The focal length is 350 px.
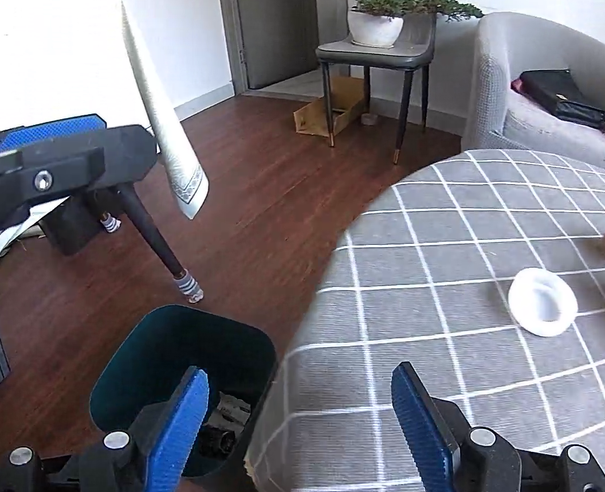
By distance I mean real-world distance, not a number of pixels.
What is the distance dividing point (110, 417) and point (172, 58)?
1958mm

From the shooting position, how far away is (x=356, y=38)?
1.23 m

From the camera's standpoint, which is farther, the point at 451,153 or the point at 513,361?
the point at 451,153

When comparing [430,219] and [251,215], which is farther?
[251,215]

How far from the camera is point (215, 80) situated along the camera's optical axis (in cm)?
206.7

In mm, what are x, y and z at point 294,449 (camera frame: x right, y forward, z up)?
(-3, 119, -78)

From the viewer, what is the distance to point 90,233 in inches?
43.05

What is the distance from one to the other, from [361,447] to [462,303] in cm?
9.0

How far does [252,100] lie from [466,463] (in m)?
2.30

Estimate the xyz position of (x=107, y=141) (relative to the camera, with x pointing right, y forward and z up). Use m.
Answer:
(-0.057, 0.089, 0.032)

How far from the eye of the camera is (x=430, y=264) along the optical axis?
18.7 cm

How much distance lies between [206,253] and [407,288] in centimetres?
89.2

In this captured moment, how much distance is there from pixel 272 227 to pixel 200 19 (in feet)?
5.22

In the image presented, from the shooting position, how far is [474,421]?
0.388 ft

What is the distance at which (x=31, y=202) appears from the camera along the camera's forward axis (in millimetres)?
73

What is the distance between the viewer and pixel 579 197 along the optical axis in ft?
0.77

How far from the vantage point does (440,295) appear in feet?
0.56

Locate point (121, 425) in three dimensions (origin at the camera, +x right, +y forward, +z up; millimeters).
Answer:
(-266, 416, -256)

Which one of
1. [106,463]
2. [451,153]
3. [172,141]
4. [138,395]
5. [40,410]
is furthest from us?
[451,153]

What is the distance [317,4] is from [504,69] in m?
2.20

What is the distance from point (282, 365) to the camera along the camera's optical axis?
0.528 feet

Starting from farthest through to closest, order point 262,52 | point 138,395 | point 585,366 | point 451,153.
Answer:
1. point 262,52
2. point 451,153
3. point 138,395
4. point 585,366
